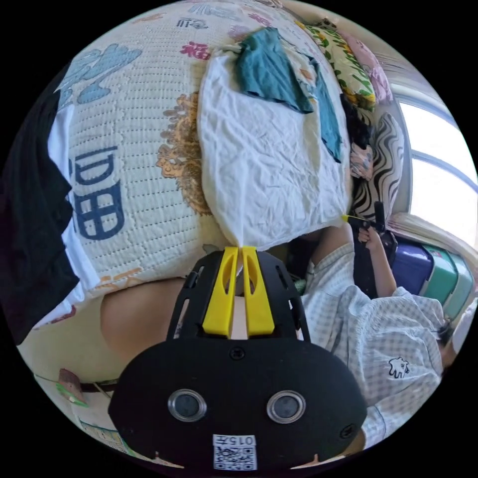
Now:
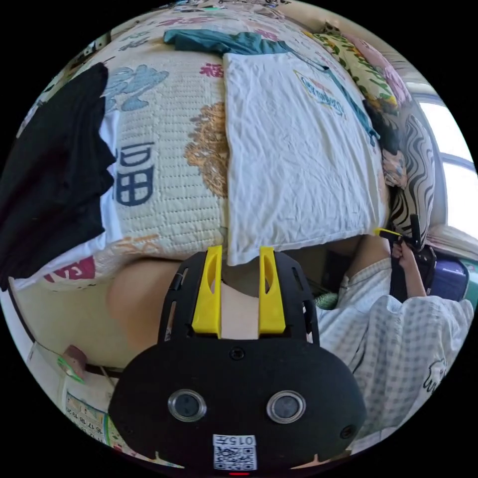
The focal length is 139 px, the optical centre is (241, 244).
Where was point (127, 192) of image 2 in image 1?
[91, 221]
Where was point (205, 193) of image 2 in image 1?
[186, 212]
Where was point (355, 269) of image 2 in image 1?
[320, 255]
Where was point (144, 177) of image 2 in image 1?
[110, 199]
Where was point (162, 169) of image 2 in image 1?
[131, 185]
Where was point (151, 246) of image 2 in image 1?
[134, 280]
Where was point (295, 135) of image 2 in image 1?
[275, 134]
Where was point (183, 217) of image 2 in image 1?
[165, 243]
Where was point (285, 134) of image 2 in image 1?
[263, 131]
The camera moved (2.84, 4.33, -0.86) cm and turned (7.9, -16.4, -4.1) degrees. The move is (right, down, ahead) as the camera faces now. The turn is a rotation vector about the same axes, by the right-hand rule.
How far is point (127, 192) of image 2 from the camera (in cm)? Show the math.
In image 1: (91, 221)
Lens distortion: too large to triangulate
Estimated depth ≈ 11.6 cm
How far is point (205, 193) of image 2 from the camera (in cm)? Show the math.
In image 1: (186, 212)
Lens distortion: small
Corrected for the turn = (186, 212) rotated by (-7.9, 16.4, 4.1) degrees = (231, 231)
Parallax in y = 231 - 193 = 38 px
Pixels from centre = 231 - 244 = -13 px
Depth = (focal length · move down - pixels from centre · move ahead) / parallax = (139 · 4.33 - (-13) · (-0.86)) / 38 = (601.87 - 11.18) / 38 = 590.69 / 38 = 15.5 cm
